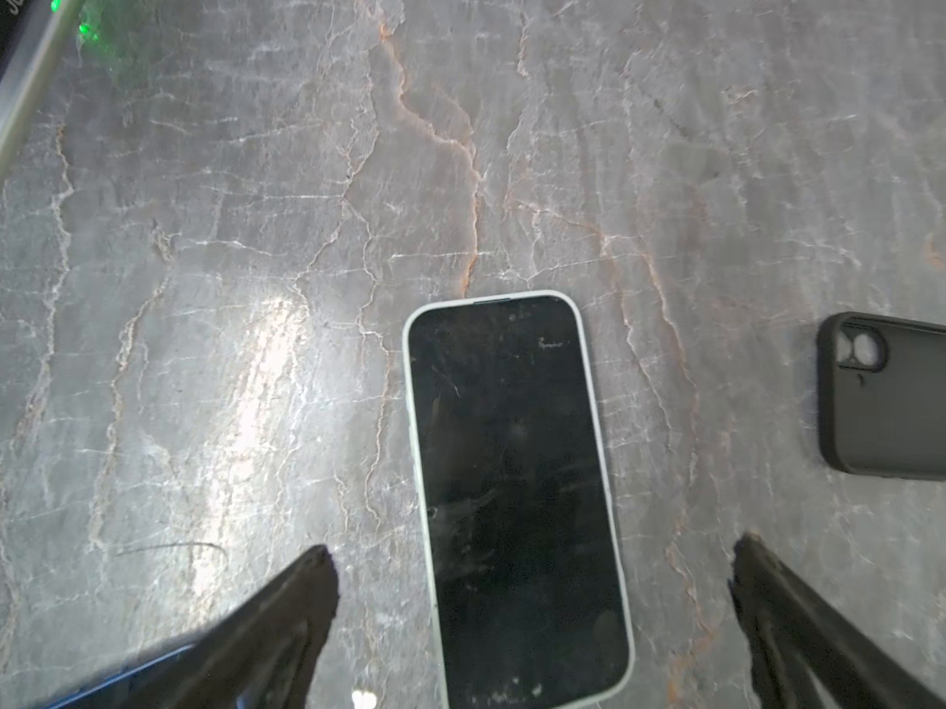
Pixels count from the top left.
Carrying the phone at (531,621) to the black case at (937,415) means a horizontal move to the right in the frame.
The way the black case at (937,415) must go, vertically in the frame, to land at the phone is down.
